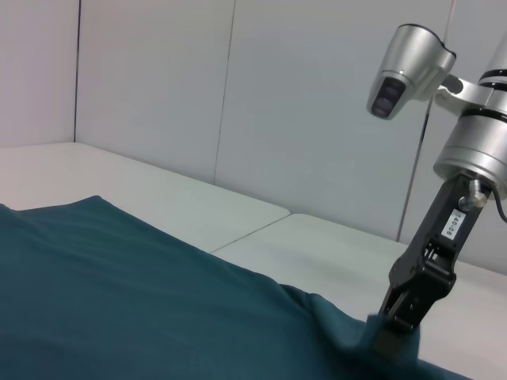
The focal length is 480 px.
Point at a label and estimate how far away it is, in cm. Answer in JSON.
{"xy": [456, 218], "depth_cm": 42.5}
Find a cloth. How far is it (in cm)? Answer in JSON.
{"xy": [108, 298], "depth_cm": 49.6}
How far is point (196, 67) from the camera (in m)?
0.952
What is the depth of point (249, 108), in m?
0.913
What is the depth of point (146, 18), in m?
0.982
